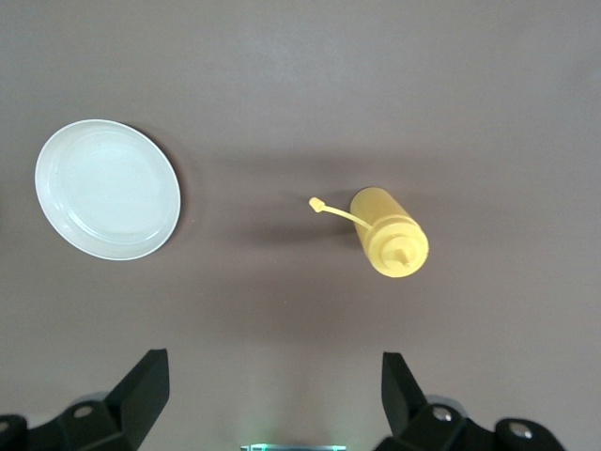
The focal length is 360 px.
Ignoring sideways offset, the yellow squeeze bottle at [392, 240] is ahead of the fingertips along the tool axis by 20.2 centimeters.
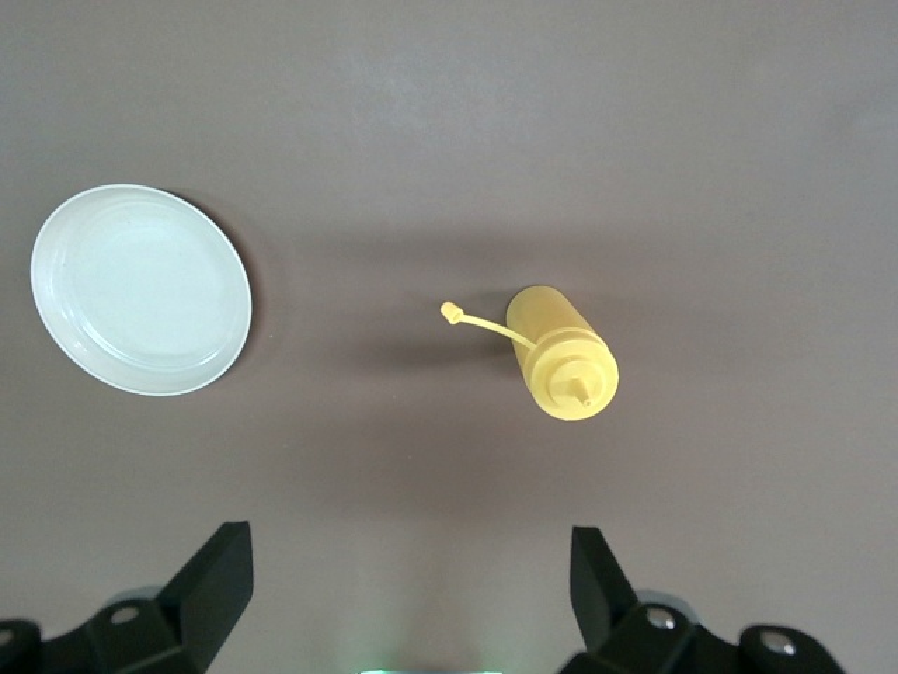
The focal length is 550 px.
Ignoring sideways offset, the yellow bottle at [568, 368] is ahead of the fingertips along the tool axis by 20.4 centimeters.
